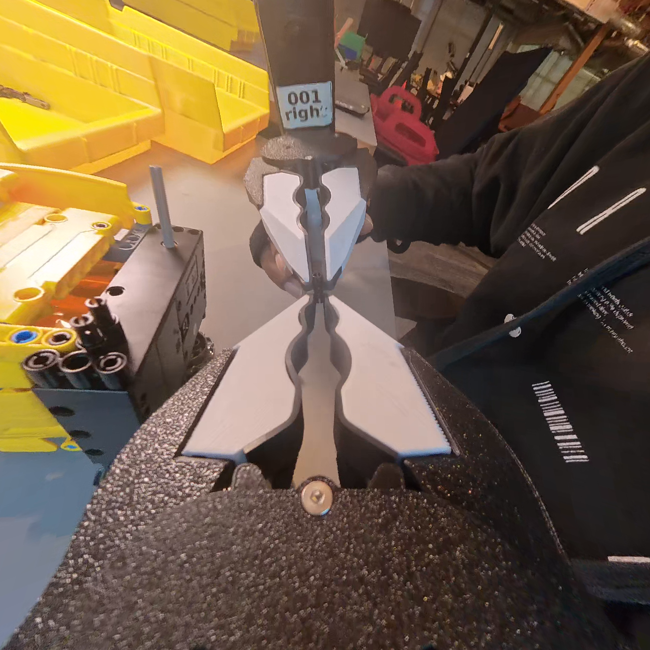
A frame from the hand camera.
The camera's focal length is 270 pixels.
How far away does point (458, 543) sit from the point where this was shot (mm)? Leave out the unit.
46
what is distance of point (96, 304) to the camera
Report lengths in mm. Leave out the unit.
81
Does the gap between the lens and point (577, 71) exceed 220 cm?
yes
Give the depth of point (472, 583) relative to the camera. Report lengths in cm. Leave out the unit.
4.2
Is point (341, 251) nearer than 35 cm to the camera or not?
yes
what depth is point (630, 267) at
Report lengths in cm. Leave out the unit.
14.7
